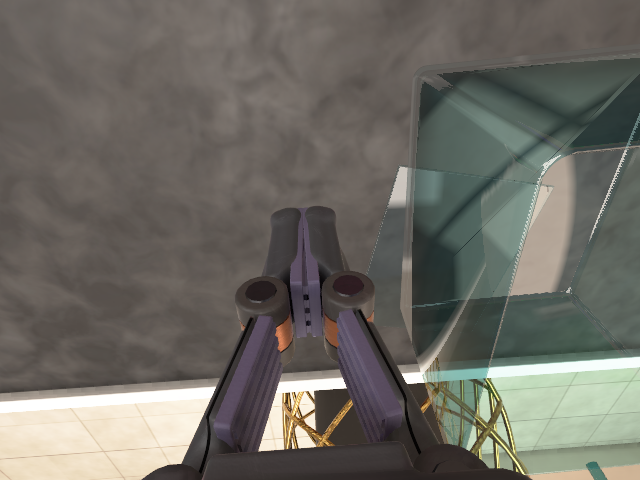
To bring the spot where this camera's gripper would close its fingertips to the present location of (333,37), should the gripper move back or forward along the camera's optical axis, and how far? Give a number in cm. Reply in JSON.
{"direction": "forward", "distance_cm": 12.6}

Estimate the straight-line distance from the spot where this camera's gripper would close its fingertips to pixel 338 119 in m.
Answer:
0.191

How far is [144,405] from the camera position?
171.2cm

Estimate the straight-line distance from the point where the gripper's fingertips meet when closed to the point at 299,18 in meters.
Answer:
0.199

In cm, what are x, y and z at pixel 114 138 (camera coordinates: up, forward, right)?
(8.2, 29.5, -16.7)

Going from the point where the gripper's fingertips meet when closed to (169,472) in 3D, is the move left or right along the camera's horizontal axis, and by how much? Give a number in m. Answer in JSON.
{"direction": "left", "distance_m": 0.021}

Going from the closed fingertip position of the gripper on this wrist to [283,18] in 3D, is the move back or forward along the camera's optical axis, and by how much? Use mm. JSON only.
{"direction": "forward", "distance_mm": 118}

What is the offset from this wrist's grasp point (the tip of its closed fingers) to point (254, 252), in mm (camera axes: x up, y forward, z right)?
(-8, 229, -60)

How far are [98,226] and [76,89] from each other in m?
0.123

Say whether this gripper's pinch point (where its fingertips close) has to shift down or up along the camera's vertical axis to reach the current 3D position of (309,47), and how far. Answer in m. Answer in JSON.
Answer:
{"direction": "up", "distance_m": 0.145}

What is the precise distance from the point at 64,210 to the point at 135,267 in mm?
81

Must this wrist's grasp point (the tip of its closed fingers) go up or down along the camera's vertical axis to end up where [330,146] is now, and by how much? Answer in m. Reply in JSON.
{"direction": "up", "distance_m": 0.084}

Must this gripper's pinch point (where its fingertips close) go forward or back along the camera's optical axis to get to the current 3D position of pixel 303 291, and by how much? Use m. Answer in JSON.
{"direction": "back", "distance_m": 0.029}

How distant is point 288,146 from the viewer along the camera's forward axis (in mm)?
306

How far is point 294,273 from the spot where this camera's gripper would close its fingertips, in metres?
0.029

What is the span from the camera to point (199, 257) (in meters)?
0.366

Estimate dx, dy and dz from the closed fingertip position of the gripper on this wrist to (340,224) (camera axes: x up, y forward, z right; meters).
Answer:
(0.020, 0.216, 0.025)

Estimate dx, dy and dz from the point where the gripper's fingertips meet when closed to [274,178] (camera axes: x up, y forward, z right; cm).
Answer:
(5.9, 18.5, -3.5)

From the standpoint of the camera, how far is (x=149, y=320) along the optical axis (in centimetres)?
41.1

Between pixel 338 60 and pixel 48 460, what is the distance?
258.5 cm
